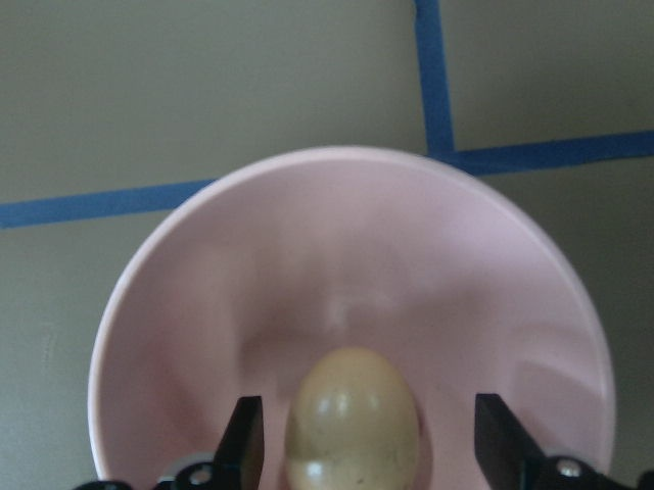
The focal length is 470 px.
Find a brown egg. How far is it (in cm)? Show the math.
Location: (353, 418)
Edges: (288, 419), (417, 419)
Size in pixels = 417 - 288 = 129 px
Physical size ≈ 4.2 cm
Depth = focal length * physical size / size in pixels = 470 * 4.2 / 129 = 15.3 cm
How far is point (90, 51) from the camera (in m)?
0.182
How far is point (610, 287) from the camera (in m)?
0.171
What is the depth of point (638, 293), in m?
0.170
